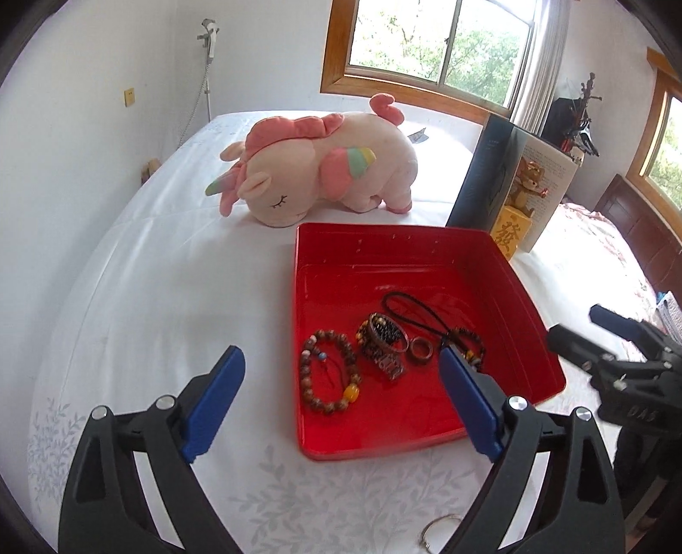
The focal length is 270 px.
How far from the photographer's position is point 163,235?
1.121 feet

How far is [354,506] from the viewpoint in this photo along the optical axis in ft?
0.50

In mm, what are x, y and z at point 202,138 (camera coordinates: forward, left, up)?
(649, 425, 427)

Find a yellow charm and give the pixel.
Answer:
(469, 354)

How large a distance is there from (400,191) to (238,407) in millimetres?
364

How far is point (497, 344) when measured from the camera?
0.27m

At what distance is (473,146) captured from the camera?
5.585 feet

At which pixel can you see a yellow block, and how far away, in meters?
(515,221), 0.346 meters

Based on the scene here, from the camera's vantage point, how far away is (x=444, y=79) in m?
1.38

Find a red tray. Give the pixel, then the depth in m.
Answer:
(427, 441), 0.142 m

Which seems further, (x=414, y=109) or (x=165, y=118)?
(x=414, y=109)

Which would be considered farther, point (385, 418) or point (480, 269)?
point (480, 269)

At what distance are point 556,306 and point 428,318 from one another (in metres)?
0.25

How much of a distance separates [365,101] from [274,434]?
70.63 inches

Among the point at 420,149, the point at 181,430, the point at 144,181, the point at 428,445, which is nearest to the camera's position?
the point at 181,430

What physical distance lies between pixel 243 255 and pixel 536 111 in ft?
7.30

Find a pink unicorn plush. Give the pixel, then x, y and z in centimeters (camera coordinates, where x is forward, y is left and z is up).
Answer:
[315, 174], at (31.1, 3.2, 12.8)

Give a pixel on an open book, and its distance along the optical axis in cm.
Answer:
[508,183], 27.8 cm

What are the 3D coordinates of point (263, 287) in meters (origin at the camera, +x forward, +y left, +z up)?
(0.297, 0.090, -0.012)

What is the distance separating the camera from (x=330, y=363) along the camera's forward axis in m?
0.24

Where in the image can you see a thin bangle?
(386, 335)

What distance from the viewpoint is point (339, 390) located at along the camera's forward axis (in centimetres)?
22.5

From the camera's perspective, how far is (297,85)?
1.29 meters
